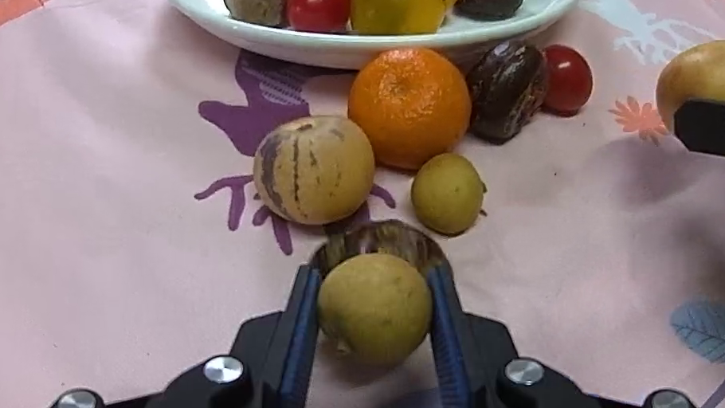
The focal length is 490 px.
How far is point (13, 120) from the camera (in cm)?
20.5
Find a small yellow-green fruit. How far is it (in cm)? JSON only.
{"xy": [374, 314], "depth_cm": 10.3}
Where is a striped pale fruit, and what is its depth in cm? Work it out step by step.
Location: (314, 170)
Opposite edges: (257, 190), (372, 151)
Size in the image = √((372 − 257)² + (190 − 151)²) = 121 px
Actual size ≈ 4.1 cm
Distance from the camera = focal length × actual size / size in the image = 490 × 4.1 / 121 = 16.6 cm
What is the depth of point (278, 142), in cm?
15.6
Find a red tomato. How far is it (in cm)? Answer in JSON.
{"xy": [567, 79], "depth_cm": 20.6}
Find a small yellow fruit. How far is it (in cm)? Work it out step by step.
Location: (448, 194)
Opposite edges: (420, 167), (475, 222)
Size in the image = √((475 − 420)² + (222 − 167)²) = 78 px
Actual size ≈ 2.7 cm
Distance from the camera = focal length × actual size / size in the image = 490 × 2.7 / 78 = 17.0 cm
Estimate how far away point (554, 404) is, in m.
0.07
